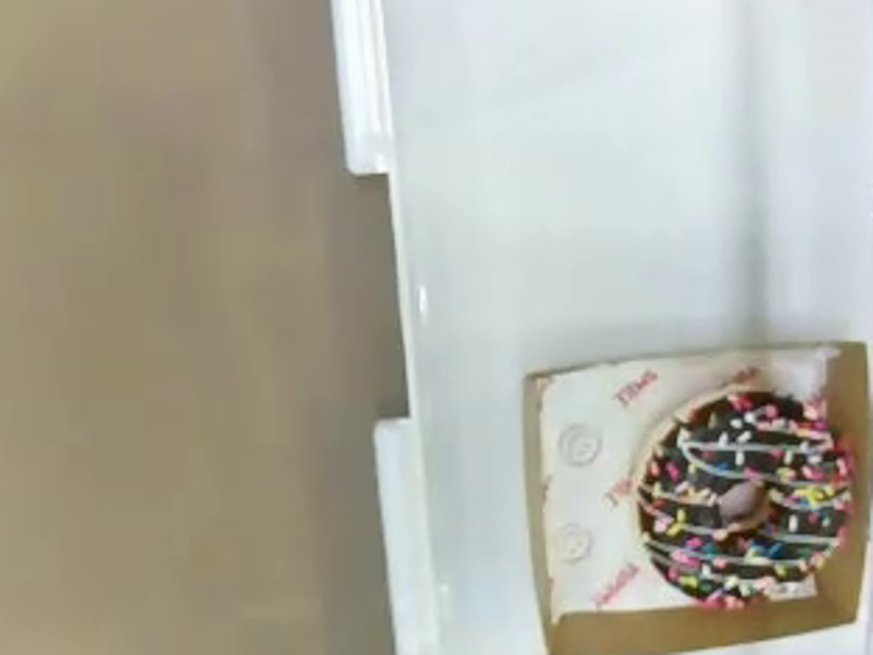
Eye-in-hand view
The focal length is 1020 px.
Operator: Can you estimate how wide the sprinkled donut actually is?
A) 91mm
B) 20mm
C) 196mm
D) 42mm
Robot: A
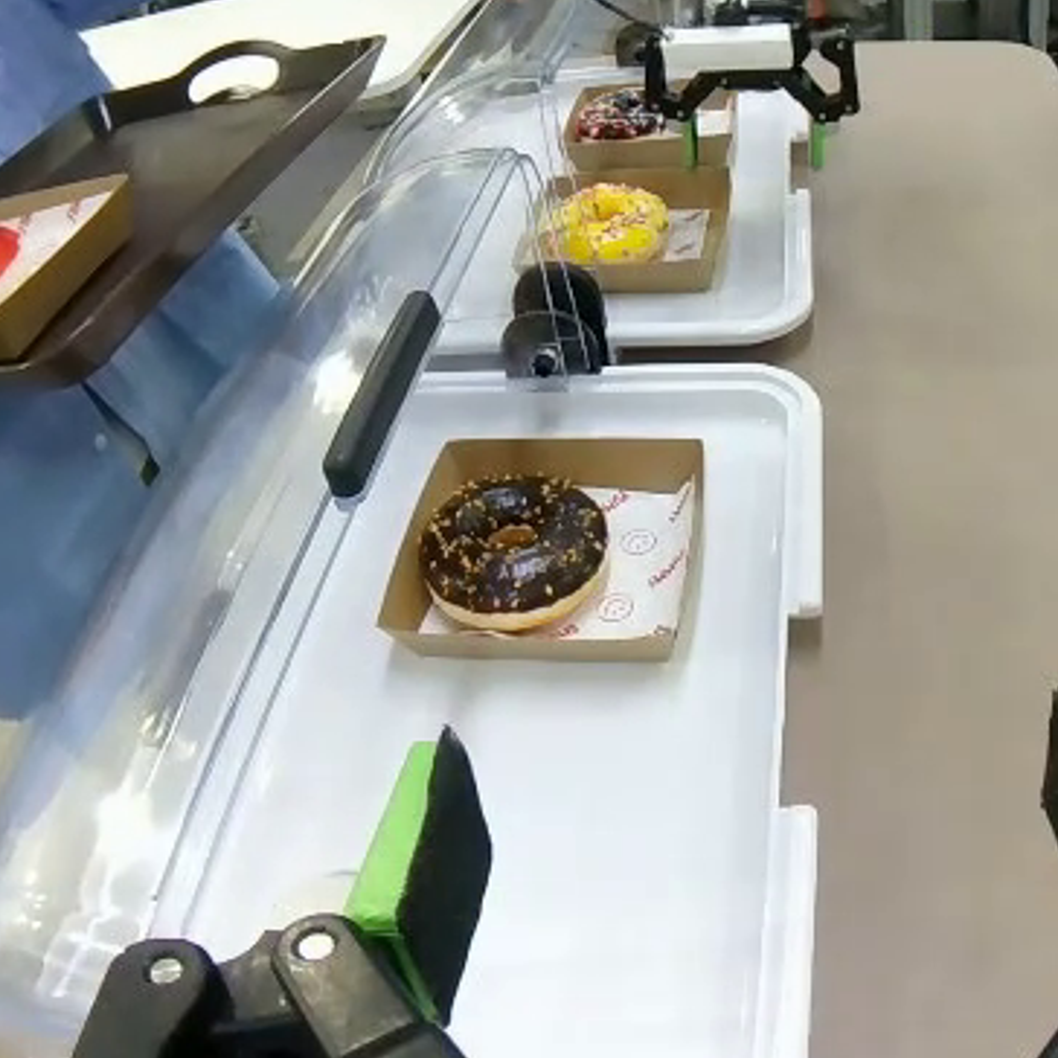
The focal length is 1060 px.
Operator: Can you estimate how wide the glazed chocolate donut at (x=510, y=553) actually is?
A) 48mm
B) 90mm
Robot: B
